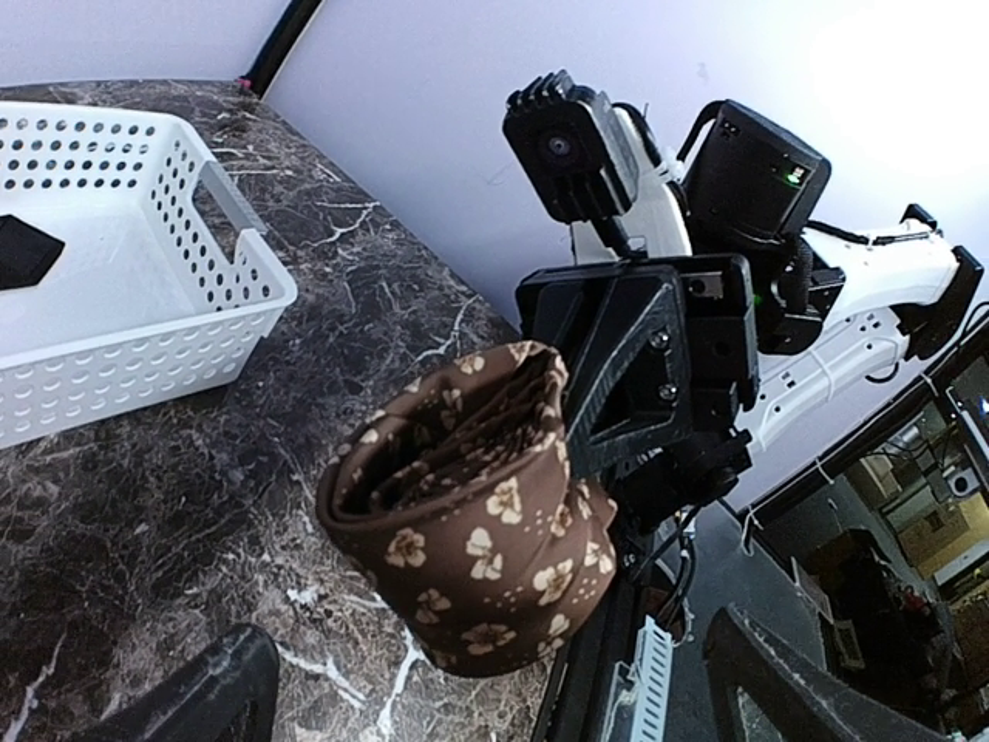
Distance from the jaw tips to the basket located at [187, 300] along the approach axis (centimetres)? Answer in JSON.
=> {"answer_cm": 26.1}
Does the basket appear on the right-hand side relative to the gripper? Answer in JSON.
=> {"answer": false}
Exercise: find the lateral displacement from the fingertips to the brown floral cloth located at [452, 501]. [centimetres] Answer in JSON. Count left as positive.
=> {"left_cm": 0.8}
